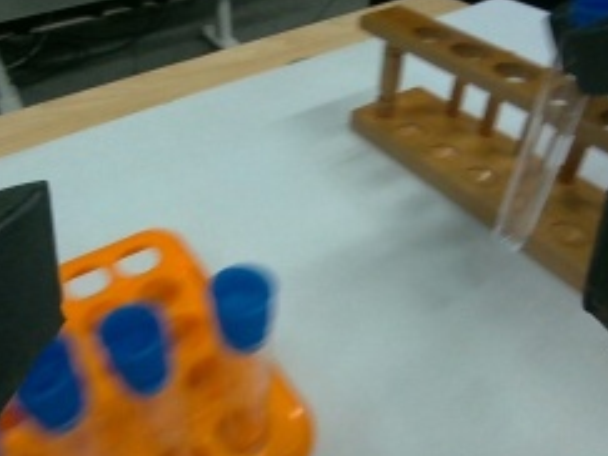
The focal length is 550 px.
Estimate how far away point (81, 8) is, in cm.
209.3
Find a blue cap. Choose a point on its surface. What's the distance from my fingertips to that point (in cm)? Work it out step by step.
Where the fingertips would meet: at (316, 220), depth ≈ 11.4 cm
Blue cap: at (131, 329), depth ≈ 12.4 cm
Forward = object depth - fingertip depth = 12.4 - 11.4 = 1.0 cm
Right of the fingertips ≈ -4.1 cm
Down from the fingertips ≈ 2.6 cm
Straight-line distance = √(forward² + right² + down²) = √(1.0² + (-4.1)² + 2.6²) = 5.0 cm
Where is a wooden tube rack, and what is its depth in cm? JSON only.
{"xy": [449, 144], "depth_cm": 35.5}
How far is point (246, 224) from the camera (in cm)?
32.2
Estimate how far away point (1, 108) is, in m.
1.60
